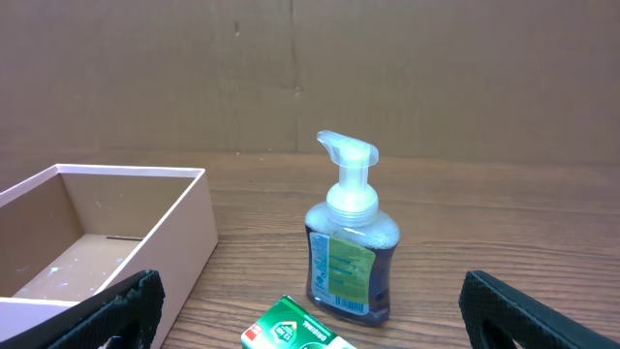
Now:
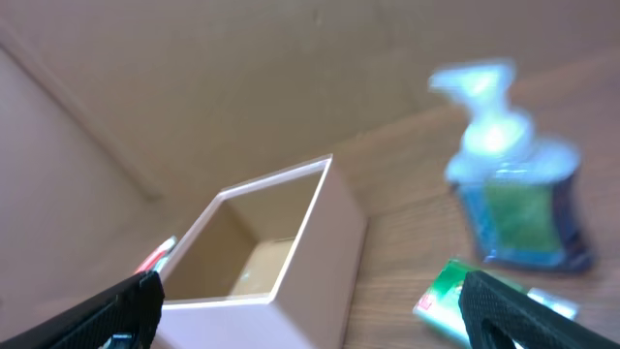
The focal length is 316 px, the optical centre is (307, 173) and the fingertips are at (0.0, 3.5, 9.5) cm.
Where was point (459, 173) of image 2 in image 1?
[316, 220]
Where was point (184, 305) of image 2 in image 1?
out of view
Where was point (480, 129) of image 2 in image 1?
[343, 190]
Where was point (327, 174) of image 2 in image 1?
[197, 182]
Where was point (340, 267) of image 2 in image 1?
[178, 281]
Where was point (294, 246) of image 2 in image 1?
[137, 250]
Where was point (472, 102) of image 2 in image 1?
[345, 166]
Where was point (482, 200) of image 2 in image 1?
[326, 248]
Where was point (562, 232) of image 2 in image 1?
[372, 289]
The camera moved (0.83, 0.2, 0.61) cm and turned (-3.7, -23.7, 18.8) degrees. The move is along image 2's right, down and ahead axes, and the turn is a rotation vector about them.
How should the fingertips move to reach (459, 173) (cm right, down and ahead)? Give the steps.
Same point in image 1: (316, 220)
Lens distortion: small
Without the rotation = (316, 220) rotated by (3.7, 23.7, -18.8) degrees = (467, 174)
Parallax in x = 467 - 459 = 8 px, too small to triangulate
Depth ≈ 23.9 cm
Right of the camera = (x - centre x) · depth / focal length = (459 - 307) · 23.9 / 316 = 11.5 cm
Down from the camera = (y - centre y) · depth / focal length = (173 - 173) · 23.9 / 316 = 0.0 cm
Offset = (right, down, depth) - fingertips = (11.5, 0.0, 23.9) - (0.0, 3.5, 9.5) = (11.5, -3.5, 14.4) cm
Would closing now pinch that exact spot? no
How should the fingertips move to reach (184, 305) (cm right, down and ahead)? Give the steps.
Same point in image 1: out of view, so can't triangulate
Depth ≈ 26.6 cm
Right of the camera ≈ -10.4 cm
Down from the camera ≈ 11.3 cm
Offset = (right, down, depth) - fingertips = (-10.4, 11.3, 26.6) - (0.0, 3.5, 9.5) = (-10.4, 7.8, 17.1) cm
Would closing now pinch that exact spot? no
